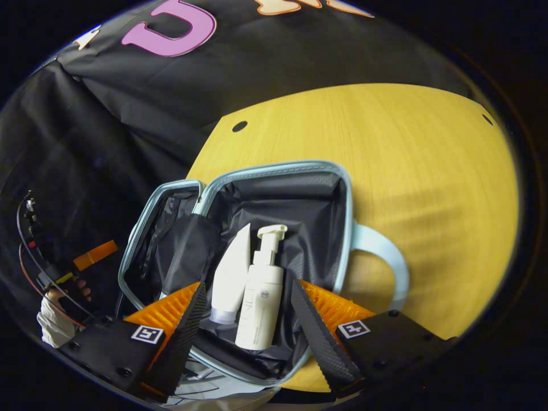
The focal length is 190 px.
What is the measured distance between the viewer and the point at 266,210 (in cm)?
29.8

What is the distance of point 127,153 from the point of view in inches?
25.19

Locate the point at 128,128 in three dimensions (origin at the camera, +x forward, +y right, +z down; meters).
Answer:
(0.634, -0.730, -0.474)

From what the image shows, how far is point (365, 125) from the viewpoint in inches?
12.74

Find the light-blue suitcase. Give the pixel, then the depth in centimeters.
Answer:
(280, 168), 24.1 centimeters

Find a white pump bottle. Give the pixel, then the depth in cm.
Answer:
(260, 302), 19.0 cm

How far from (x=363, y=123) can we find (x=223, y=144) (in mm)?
432

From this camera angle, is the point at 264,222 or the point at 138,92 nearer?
the point at 264,222

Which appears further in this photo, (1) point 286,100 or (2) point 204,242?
(1) point 286,100

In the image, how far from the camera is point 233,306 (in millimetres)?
205

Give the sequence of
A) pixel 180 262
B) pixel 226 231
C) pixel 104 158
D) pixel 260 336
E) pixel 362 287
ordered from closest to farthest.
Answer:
pixel 260 336 → pixel 362 287 → pixel 180 262 → pixel 226 231 → pixel 104 158

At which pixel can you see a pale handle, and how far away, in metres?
[386,251], 0.151 metres

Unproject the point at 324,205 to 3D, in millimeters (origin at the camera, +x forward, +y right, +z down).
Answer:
(251, 72, -1)

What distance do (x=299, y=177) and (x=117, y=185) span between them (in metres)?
0.894

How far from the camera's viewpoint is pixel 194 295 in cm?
10.9

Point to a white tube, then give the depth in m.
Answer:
[230, 274], 0.235 m

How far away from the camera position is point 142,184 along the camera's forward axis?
0.727 meters

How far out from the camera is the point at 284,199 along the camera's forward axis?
0.937 feet

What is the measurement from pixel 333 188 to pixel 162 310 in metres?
0.226

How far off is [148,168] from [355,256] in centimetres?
96.9

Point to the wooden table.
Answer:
[423,171]

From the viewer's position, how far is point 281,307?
20.8 cm
